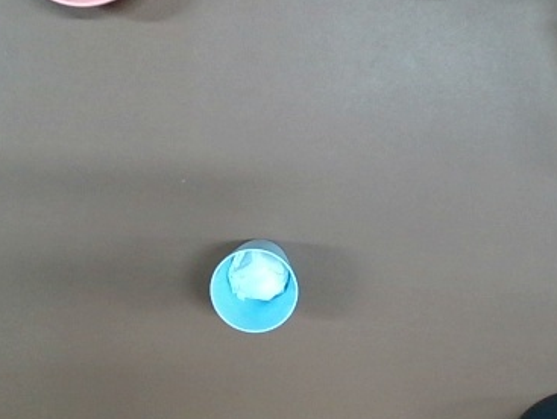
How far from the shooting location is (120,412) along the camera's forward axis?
61.9 centimetres

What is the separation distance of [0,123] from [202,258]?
0.232 meters

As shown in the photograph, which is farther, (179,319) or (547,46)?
(179,319)

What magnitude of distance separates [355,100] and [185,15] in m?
0.174

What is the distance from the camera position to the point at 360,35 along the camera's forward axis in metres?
0.541

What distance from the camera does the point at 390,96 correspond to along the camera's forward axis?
1.800 ft

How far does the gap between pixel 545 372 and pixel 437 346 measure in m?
0.116

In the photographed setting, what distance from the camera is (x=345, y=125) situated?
0.556 metres

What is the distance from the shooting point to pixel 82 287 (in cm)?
59.6

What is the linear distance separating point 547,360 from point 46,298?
51.6 centimetres

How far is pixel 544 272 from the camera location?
1.871 feet

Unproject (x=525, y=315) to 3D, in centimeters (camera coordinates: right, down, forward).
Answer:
(24.9, 10.6, 57.9)

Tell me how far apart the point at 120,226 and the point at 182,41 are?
0.188 metres

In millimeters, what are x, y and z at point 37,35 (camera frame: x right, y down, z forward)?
(-224, -161, 555)

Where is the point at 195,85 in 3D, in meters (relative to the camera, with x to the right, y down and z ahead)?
(-0.078, -0.115, 0.556)

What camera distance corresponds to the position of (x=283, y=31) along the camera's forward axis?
544mm

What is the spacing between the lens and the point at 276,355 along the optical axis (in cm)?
60.0

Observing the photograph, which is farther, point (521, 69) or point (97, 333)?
point (97, 333)

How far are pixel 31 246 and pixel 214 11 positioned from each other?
29.3 cm

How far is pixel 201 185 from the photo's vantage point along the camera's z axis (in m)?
0.572

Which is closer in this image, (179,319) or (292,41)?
(292,41)
